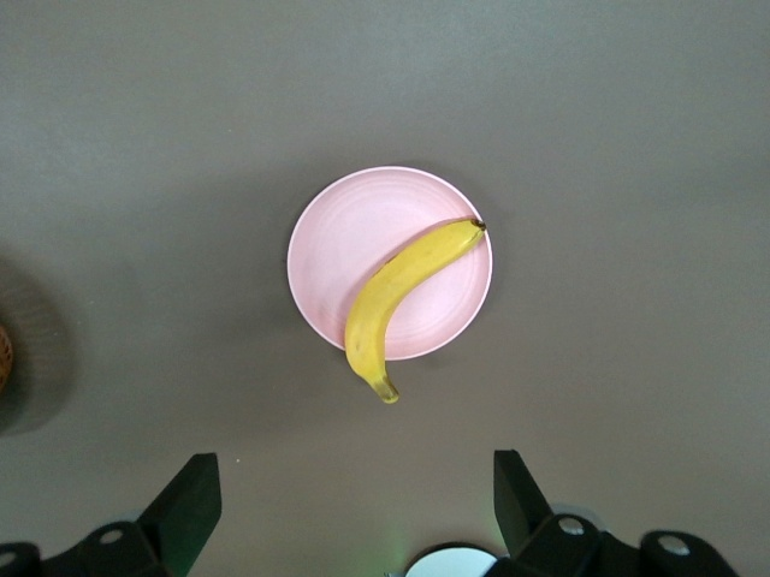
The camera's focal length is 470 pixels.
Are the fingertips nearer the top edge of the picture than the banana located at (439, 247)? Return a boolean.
False.
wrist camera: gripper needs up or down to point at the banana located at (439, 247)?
Up.
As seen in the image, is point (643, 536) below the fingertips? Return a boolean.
True.
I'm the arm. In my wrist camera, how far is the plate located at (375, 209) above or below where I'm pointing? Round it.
Up by 10 centimetres.
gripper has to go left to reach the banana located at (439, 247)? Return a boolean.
False
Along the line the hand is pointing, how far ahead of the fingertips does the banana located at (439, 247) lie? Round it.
27 centimetres.
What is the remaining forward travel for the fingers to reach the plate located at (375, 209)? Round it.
30 centimetres.
